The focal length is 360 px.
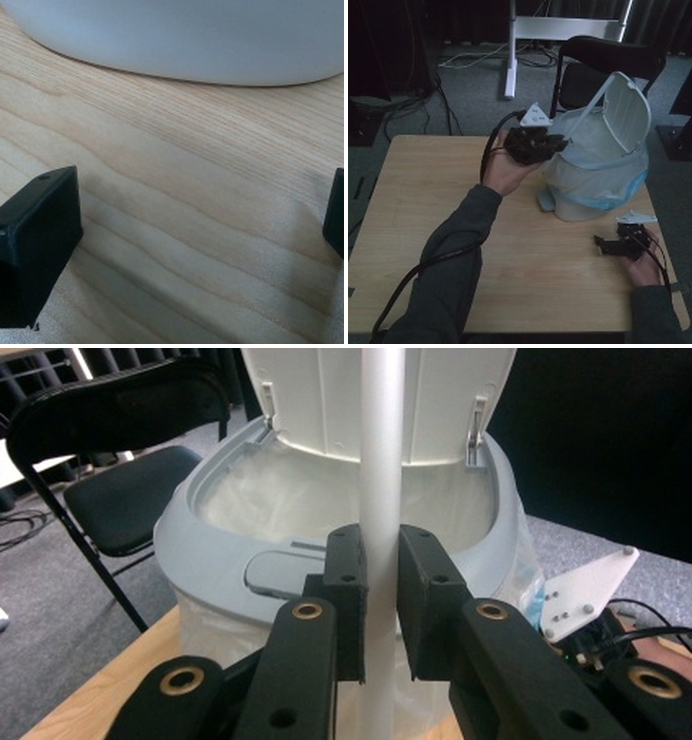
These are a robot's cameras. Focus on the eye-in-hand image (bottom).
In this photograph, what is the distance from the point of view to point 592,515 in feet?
3.661

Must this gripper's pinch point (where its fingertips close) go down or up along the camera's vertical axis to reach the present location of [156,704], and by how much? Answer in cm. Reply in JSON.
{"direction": "down", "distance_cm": 1.7}

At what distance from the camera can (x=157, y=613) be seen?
1.178 meters

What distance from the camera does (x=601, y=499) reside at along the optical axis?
106.8cm

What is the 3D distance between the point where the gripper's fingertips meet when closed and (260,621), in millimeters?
56

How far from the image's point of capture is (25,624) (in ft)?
3.773

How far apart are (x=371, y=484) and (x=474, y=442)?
15.6 cm

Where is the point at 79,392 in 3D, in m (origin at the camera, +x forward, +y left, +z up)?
(0.588, 0.446, 0.254)

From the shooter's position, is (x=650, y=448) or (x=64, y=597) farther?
(x=64, y=597)

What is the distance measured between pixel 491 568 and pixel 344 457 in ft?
0.509

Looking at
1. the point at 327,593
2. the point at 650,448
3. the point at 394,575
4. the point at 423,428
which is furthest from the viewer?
the point at 650,448

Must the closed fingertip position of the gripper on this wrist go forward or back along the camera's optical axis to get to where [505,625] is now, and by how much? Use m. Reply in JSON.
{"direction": "back", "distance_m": 0.046}

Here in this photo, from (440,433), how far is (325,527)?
0.141 meters

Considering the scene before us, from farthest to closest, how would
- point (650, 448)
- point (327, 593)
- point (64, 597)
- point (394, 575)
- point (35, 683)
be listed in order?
point (64, 597) → point (35, 683) → point (650, 448) → point (394, 575) → point (327, 593)

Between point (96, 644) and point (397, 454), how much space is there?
1.305m

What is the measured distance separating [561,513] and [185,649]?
1.267 m

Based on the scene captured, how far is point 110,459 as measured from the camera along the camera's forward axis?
176.4 centimetres

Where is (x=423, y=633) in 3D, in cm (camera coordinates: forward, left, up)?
(8.1, -1.8, -2.0)

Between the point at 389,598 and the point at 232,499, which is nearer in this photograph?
the point at 389,598

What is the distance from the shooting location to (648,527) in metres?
1.051

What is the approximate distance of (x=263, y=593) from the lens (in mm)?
147

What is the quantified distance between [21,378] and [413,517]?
1.838 m

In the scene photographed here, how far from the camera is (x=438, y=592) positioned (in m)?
0.078

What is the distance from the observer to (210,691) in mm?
55

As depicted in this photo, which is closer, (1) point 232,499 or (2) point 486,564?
(2) point 486,564

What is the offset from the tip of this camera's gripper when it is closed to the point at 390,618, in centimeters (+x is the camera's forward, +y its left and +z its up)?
(0.2, -0.5, -1.7)

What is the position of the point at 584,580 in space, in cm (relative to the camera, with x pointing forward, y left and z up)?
(27.6, -18.6, -2.8)
